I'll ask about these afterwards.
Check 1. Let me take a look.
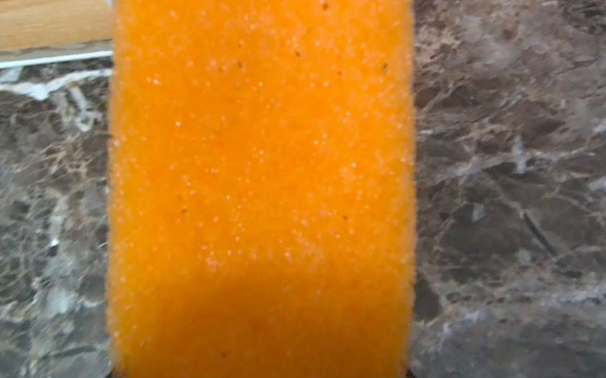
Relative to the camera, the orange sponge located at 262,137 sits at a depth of 79 mm.
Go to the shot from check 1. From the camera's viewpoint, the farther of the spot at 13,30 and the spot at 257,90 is the spot at 13,30.
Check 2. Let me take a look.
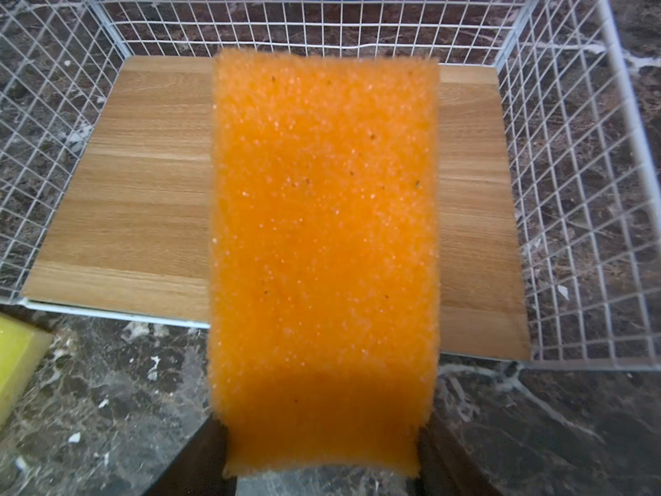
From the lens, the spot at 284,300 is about 78 mm away.
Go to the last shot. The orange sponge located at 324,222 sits 80 mm from the camera.
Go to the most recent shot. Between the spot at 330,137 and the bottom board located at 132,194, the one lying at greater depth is the bottom board located at 132,194.
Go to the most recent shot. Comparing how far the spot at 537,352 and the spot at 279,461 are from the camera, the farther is the spot at 537,352.
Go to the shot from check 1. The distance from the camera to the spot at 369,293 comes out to 81 mm.
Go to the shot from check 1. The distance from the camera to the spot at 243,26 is 80 mm.
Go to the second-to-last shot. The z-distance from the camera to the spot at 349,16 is 83 mm.
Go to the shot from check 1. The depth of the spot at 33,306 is 134 mm.
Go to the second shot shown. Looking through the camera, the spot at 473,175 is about 181 mm away.
